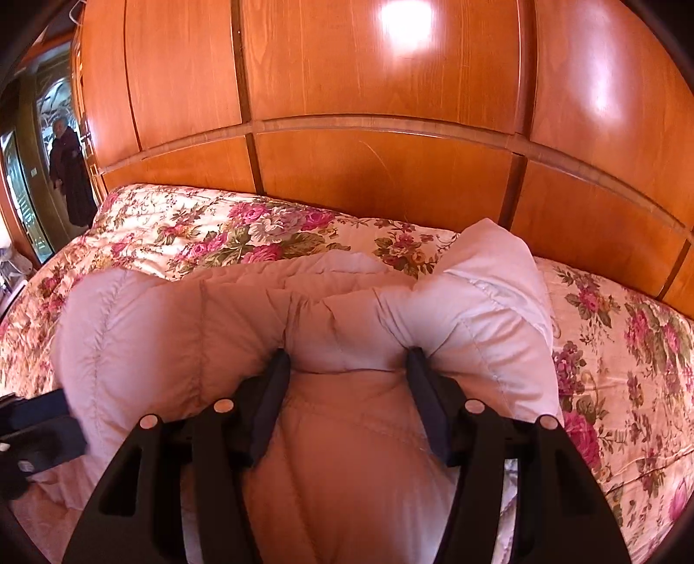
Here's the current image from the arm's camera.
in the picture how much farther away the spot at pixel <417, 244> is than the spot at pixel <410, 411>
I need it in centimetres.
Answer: 20.2 cm
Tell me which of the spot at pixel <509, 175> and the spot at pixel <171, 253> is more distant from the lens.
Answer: The spot at pixel <171, 253>
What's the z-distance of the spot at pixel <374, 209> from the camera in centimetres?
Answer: 39.0 cm
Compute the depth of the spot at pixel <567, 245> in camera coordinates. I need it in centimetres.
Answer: 28.4 cm
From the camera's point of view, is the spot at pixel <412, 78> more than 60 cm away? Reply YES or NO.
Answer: NO
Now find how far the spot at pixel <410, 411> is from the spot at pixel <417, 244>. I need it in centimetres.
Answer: 23.6 cm
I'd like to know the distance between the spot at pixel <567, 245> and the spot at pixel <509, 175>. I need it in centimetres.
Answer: 14.0 cm
